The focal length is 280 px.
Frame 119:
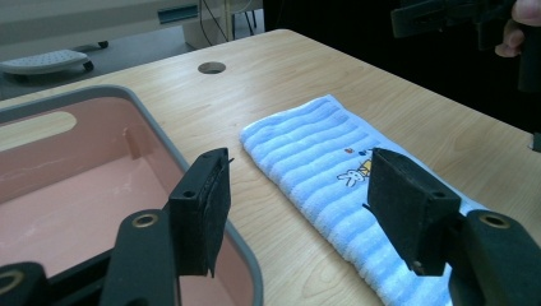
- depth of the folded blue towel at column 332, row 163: 30.3 cm
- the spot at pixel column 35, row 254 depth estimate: 23.1 cm
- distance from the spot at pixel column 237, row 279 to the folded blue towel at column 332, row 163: 17.2 cm
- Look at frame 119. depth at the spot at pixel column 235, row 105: 40.9 cm
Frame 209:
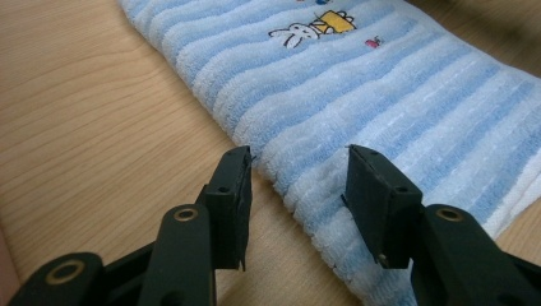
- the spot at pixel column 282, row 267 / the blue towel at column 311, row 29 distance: 13.3 cm
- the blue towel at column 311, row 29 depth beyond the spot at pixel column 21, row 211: 5.1 cm
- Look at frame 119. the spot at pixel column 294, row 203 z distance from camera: 27.4 cm
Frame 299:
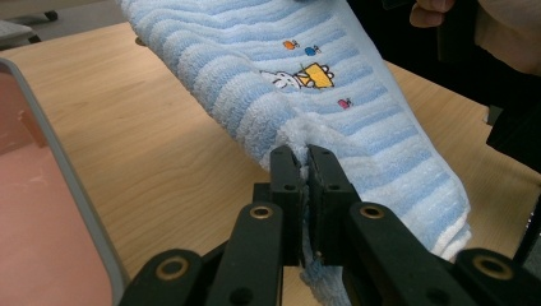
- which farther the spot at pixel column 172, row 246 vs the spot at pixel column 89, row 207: the spot at pixel column 172, row 246
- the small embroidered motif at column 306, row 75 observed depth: 19.0 cm
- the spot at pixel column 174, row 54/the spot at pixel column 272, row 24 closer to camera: the spot at pixel column 174, row 54
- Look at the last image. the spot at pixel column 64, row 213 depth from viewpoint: 22.0 cm
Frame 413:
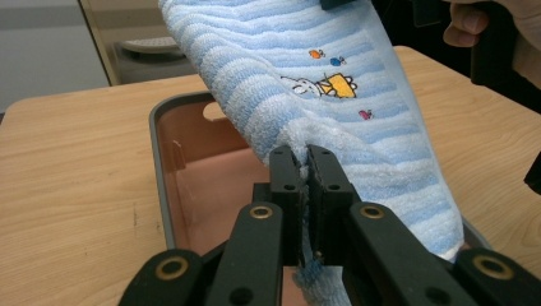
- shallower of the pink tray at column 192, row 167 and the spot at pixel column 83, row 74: the pink tray at column 192, row 167
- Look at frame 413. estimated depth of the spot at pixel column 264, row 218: 6.7 cm
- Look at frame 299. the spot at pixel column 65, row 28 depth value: 162.4 cm
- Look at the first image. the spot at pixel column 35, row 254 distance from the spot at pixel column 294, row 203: 22.8 cm
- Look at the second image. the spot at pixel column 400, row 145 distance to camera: 11.1 cm
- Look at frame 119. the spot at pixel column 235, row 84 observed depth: 45.2 cm
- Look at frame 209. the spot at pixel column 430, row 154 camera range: 11.0 cm
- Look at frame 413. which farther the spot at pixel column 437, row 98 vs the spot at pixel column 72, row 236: the spot at pixel column 437, row 98
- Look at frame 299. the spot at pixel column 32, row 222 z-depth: 21.4 cm
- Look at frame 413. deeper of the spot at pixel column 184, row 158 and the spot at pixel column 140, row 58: the spot at pixel column 140, row 58
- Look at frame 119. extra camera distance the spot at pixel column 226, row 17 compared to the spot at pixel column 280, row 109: 113.3 cm
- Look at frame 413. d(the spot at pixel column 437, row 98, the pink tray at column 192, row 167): 44.3 cm
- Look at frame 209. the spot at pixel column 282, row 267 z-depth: 10.5 cm
